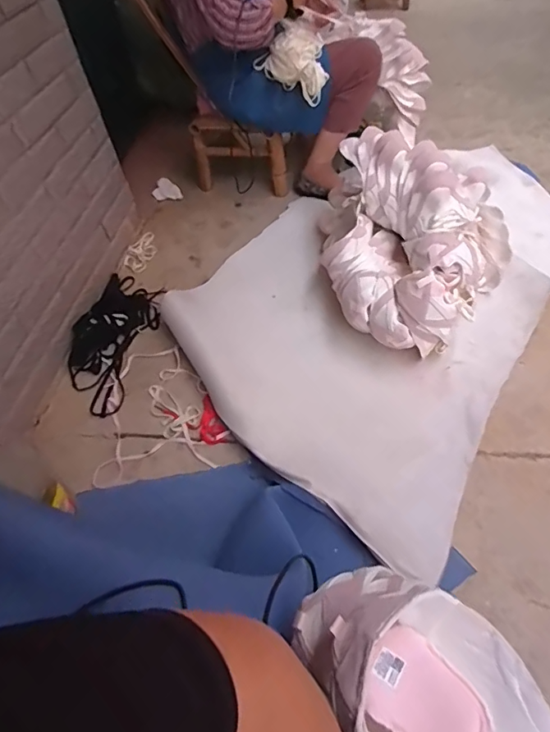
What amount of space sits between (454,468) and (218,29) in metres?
1.107

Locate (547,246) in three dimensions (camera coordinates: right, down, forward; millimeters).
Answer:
(783, -345, 1271)

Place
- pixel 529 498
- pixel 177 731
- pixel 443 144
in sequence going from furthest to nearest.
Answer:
pixel 443 144 > pixel 529 498 > pixel 177 731

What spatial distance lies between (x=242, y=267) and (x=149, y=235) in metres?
0.341

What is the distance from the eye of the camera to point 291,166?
61.38 inches

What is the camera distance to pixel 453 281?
97.2 cm

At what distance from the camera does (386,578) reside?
0.543m

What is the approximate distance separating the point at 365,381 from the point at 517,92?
1854 millimetres

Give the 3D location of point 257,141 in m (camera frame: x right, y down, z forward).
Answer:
(-0.053, -0.681, 1.357)

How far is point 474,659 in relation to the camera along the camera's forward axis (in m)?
0.464

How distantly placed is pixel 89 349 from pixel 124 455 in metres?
0.301

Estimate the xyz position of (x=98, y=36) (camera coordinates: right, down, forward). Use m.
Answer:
(-0.580, -1.085, 1.472)

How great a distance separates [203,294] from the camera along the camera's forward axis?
1.164m

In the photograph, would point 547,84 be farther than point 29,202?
Yes

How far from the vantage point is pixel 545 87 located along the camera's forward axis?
198.7 centimetres

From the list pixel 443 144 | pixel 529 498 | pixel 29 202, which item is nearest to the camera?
pixel 529 498

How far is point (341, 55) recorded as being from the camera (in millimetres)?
1149

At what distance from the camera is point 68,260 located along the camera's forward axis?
42.72 inches

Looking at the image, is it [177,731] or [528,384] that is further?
[528,384]

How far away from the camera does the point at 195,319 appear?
1.098 metres

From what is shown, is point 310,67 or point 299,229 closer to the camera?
point 310,67

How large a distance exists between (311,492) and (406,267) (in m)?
0.579

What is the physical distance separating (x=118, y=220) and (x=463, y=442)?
1.046 m
